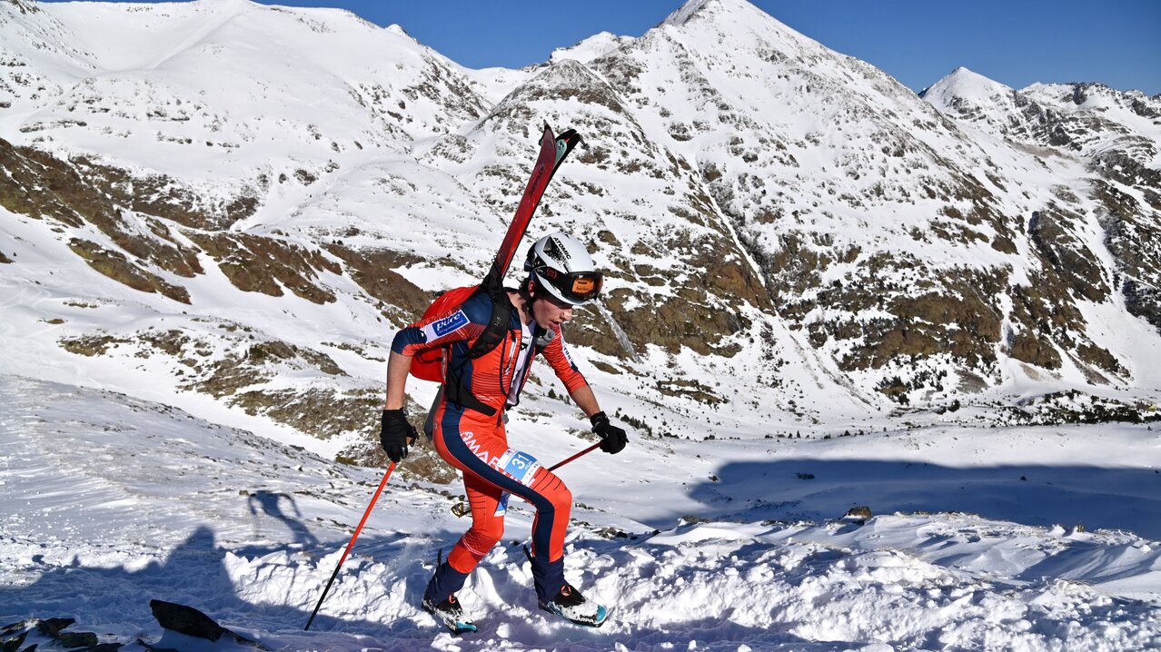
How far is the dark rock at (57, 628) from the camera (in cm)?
429.7
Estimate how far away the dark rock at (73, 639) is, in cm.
406.8
